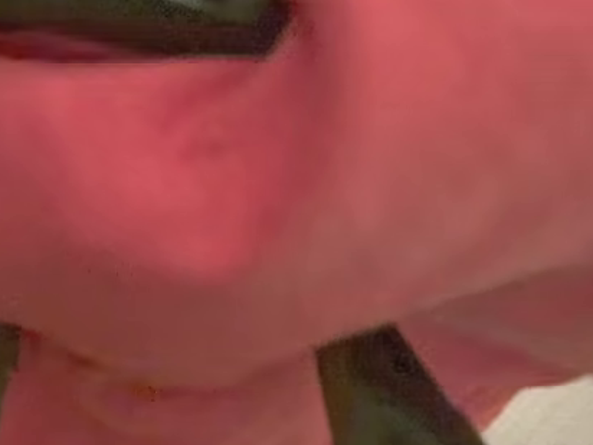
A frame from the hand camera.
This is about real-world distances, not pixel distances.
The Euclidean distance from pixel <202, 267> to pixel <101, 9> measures 4 centimeters.
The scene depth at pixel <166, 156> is 8 centimeters.
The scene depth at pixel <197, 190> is 8 centimeters.
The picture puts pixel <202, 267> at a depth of 8 centimeters.
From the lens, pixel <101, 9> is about 9 centimeters away.
